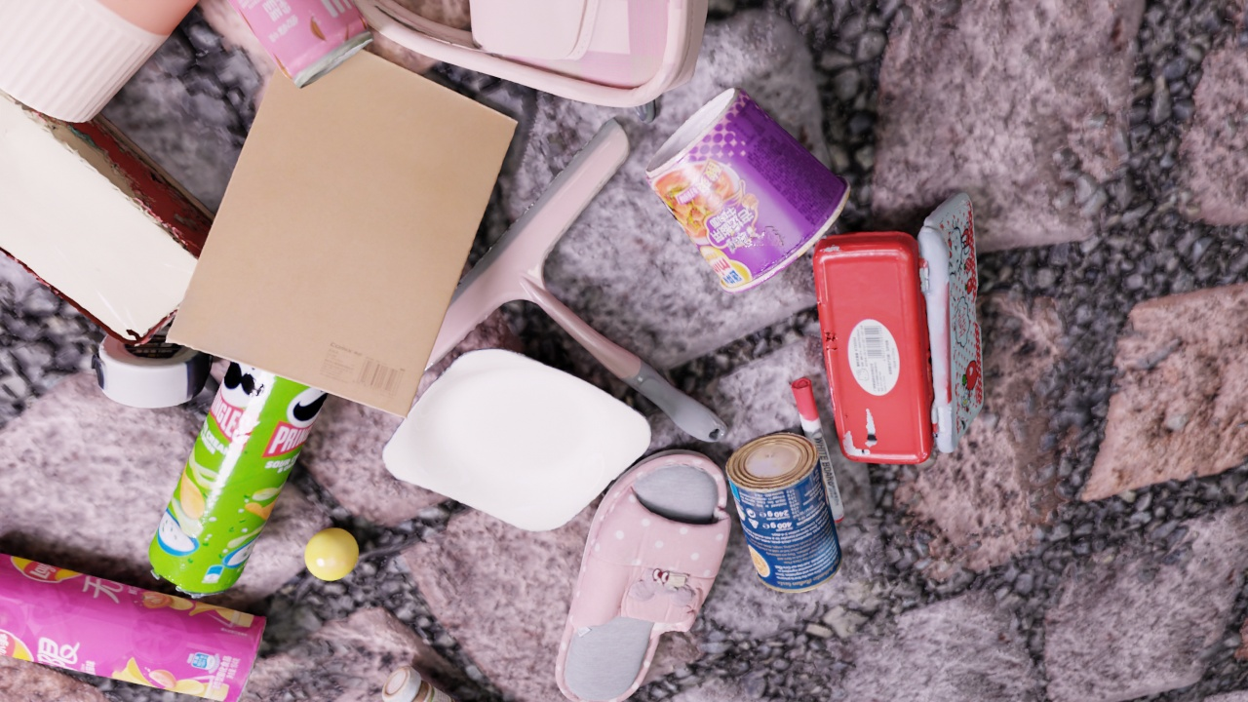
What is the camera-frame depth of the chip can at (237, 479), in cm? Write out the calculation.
Edges: (280, 376), (180, 591)
True size across the line of sight ≈ 16.7 cm
Apparent size = sqrt((280 - 180)^2 + (591 - 376)^2) = 237 px
Focal length ≈ 890 px
Distance from the camera = focal length * true size / apparent size = 890 * 16.7 / 237 = 62.7 cm
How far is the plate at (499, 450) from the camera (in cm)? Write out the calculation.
Edges: (418, 399), (615, 479)
True size across the line of sight ≈ 15.9 cm
Apparent size = sqrt((615 - 418)^2 + (479 - 399)^2) = 213 px
Distance from the camera = focal length * true size / apparent size = 890 * 15.9 / 213 = 66.4 cm
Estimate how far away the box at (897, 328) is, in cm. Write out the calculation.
Edges: (892, 231), (909, 463)
True size across the line of sight ≈ 18.2 cm
Apparent size = sqrt((909 - 892)^2 + (463 - 231)^2) = 233 px
Distance from the camera = focal length * true size / apparent size = 890 * 18.2 / 233 = 69.5 cm
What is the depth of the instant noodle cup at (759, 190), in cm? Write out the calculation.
Edges: (678, 128), (805, 253)
True size across the line of sight ≈ 11.7 cm
Apparent size = sqrt((805 - 678)^2 + (253 - 128)^2) = 178 px
Distance from the camera = focal length * true size / apparent size = 890 * 11.7 / 178 = 58.5 cm
